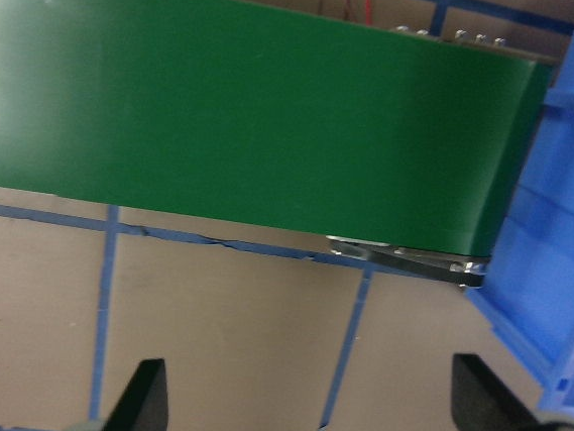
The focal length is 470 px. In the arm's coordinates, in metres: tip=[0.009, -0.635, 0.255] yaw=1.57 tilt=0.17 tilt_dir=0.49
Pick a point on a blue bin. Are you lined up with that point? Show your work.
Blue bin: at (535, 297)
Spot straight below the gripper: (266, 210)
Offset right in the image ≈ 0.214 m
Offset up in the image ≈ -0.084 m
Image right, in the arm's axes = (cos(yaw), sin(yaw)) = (cos(1.57), sin(1.57)) = (0.001, 1.000)
Image up, in the arm's axes = (-sin(yaw), cos(yaw)) = (-1.000, 0.001)
Move = offset right × image right + offset up × image up = 0.214 × (0.001, 1.000) + (-0.084) × (-1.000, 0.001) = (0.084, 0.214) m
Target = tip + move = (0.009, -0.635) + (0.084, 0.214) = (0.093, -0.421) m
Distance to move = √(0.084² + 0.214²) = 0.230 m
Lined up (within 0.02 m)? 0.230 ≥ 0.02, so no
